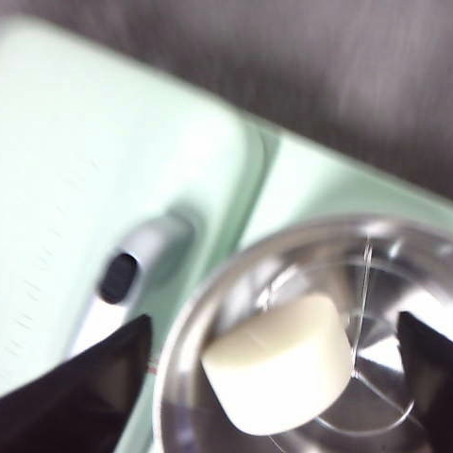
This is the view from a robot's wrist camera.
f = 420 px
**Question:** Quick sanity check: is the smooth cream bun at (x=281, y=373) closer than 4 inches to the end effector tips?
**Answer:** Yes

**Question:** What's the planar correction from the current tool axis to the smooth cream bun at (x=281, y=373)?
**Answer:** Right by 0.1 inches, down by 1.4 inches

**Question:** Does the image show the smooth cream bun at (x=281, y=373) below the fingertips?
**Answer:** Yes

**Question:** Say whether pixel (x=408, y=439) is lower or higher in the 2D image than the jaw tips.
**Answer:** Lower

